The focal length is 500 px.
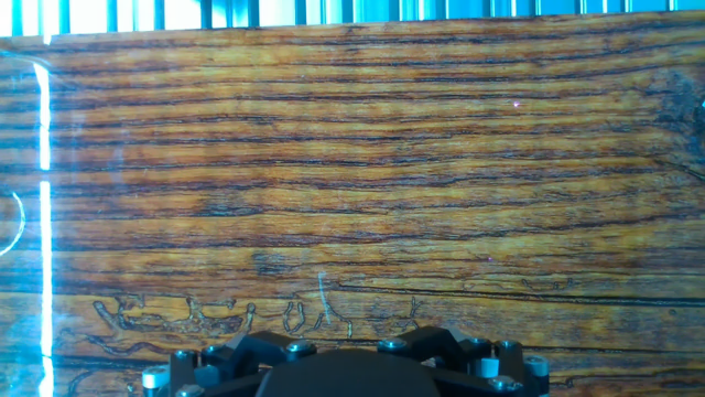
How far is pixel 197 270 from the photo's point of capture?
42.2cm

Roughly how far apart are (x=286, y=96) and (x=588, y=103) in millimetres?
259

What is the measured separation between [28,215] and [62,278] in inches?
2.38

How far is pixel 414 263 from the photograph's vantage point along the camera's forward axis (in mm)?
426

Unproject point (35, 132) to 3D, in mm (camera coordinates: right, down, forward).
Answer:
(-271, -52, 423)

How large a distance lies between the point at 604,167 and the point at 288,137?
0.27 m

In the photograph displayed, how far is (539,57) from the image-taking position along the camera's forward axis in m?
0.43

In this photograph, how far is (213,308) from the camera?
42.2 cm

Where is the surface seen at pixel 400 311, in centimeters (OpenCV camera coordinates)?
(3.8, 10.0, 42.6)

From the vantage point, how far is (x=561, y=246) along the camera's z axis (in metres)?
0.43

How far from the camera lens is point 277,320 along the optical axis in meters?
0.42

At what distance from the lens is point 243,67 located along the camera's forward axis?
42.5 centimetres

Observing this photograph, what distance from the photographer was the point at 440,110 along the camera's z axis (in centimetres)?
42.7

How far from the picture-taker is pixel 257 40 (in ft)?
1.40

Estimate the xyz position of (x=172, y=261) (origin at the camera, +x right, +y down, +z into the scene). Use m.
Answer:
(-0.155, 0.057, 0.422)

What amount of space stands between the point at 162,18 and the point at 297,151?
0.530 ft

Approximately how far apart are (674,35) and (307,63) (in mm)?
318

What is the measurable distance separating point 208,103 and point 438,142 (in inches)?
7.85
